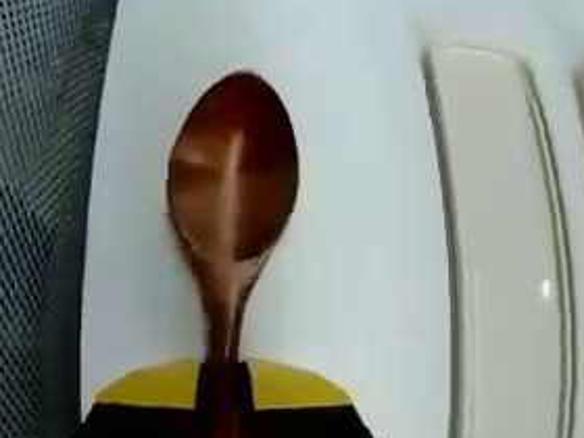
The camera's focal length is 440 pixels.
**Which one's further back, the spot at pixel (449, 67) or the spot at pixel (534, 401)?
A: the spot at pixel (534, 401)
B: the spot at pixel (449, 67)**
B

**Which one's further back, the spot at pixel (7, 353) or the spot at pixel (128, 32)?
A: the spot at pixel (128, 32)
B: the spot at pixel (7, 353)**
A

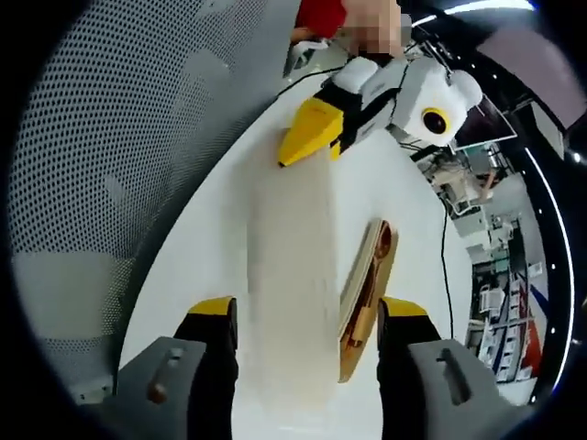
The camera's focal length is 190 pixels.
**Which one's further back, the spot at pixel (422, 297) or the spot at pixel (334, 294)?
A: the spot at pixel (334, 294)
B: the spot at pixel (422, 297)**
B

**Which one's further back, the spot at pixel (238, 248) or the spot at pixel (445, 119)?
A: the spot at pixel (238, 248)
B: the spot at pixel (445, 119)**
A

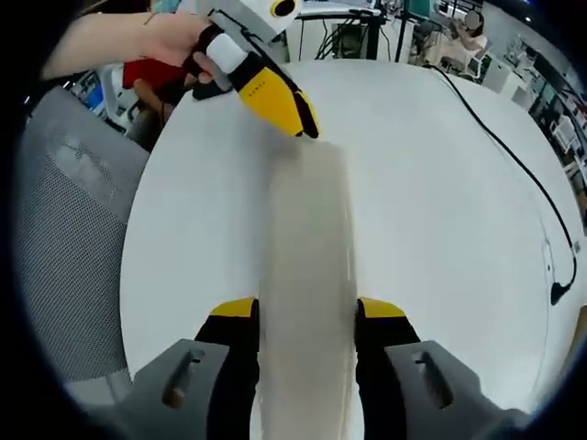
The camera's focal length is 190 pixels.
**Which one's further back, the spot at pixel (229, 211) or the spot at pixel (202, 91)?
A: the spot at pixel (229, 211)
B: the spot at pixel (202, 91)**
B

